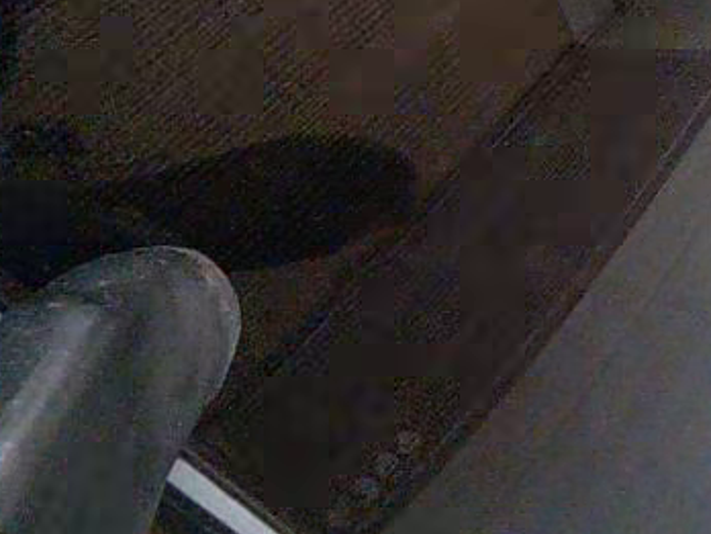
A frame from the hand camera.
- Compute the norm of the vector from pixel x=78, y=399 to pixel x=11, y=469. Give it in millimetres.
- 8 mm
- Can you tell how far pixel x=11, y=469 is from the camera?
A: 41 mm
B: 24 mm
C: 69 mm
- C
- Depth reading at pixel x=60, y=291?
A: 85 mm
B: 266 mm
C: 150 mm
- A
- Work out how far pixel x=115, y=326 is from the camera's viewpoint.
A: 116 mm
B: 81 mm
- B
